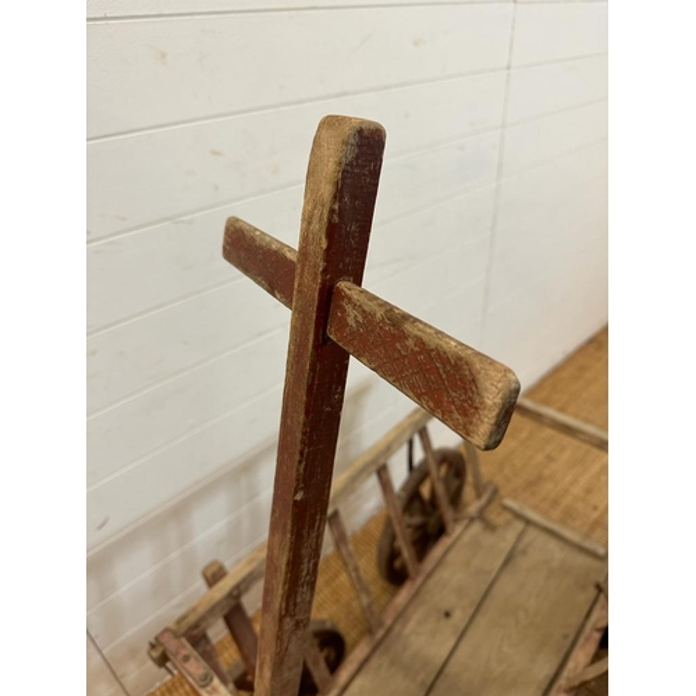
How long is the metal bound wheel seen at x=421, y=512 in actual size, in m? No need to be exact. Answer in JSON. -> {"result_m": 0.3}
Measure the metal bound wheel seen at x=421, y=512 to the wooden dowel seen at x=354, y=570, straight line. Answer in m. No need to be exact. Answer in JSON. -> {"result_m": 0.3}
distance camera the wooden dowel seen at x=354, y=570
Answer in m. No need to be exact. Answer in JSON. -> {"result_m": 1.4}
